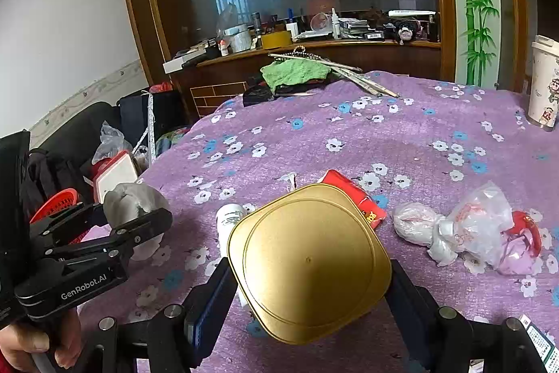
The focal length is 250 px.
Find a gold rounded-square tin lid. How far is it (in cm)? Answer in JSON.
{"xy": [309, 265], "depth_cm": 9.8}
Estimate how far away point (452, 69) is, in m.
0.599
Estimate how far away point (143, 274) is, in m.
0.199
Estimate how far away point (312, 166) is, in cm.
29.4
